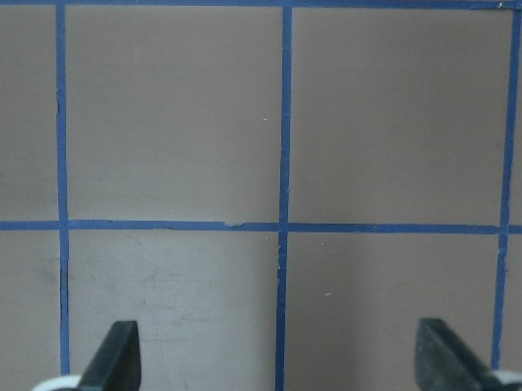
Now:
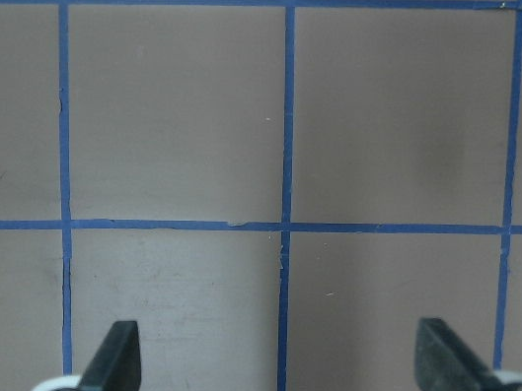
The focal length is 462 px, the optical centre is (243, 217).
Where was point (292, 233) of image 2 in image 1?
[290, 234]
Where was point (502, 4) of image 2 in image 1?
[499, 4]
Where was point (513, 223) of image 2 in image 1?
[510, 222]
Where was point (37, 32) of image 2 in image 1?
[35, 33]
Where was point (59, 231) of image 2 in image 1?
[56, 232]
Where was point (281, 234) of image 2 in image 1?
[279, 235]
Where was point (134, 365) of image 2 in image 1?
on the gripper
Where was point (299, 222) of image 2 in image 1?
[297, 222]
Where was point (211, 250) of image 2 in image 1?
[209, 251]
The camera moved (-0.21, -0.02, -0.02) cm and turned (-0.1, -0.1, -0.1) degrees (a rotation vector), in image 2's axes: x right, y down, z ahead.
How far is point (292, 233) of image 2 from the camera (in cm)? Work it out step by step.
Match in image 1: (290, 234)
Lens distortion: small
Corrected for the turn = (290, 234) rotated by (0.1, 0.1, 0.1) degrees = (291, 233)
Shift in x = 291 - 292 = -1 px, too small to triangulate
Estimated depth ≈ 50.3 cm
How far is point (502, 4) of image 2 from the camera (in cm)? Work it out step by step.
Match in image 1: (499, 4)
Lens distortion: small
Corrected for the turn = (499, 4) rotated by (0.1, 0.1, 0.1) degrees = (501, 3)
Shift in x = 501 - 502 = -1 px, too small to triangulate
Estimated depth ≈ 48.2 cm
